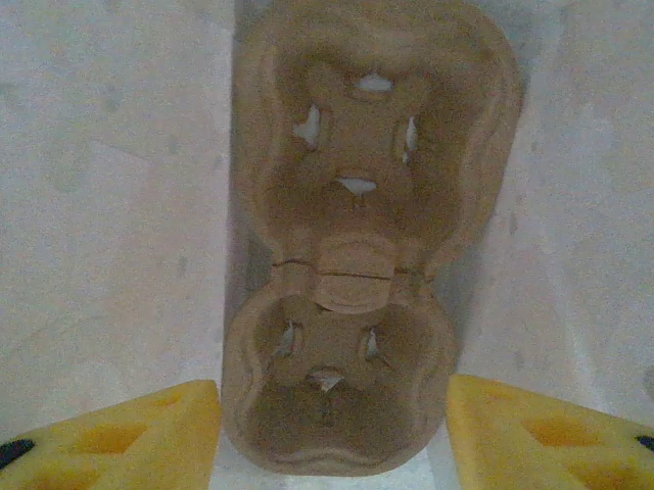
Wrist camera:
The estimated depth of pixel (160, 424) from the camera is 69 mm.
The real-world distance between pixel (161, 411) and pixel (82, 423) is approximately 13 mm.
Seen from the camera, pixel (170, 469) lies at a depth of 68 mm.
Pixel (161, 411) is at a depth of 74 mm.
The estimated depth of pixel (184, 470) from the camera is 74 mm.
